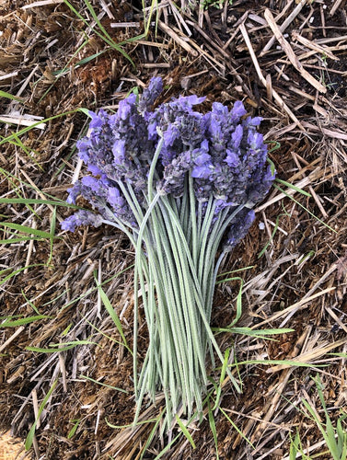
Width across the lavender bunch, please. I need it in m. ~0.141 m
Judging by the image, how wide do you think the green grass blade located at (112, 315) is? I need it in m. ~0.005 m
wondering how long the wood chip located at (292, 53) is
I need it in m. ~0.079 m
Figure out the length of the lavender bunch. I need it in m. ~0.257 m
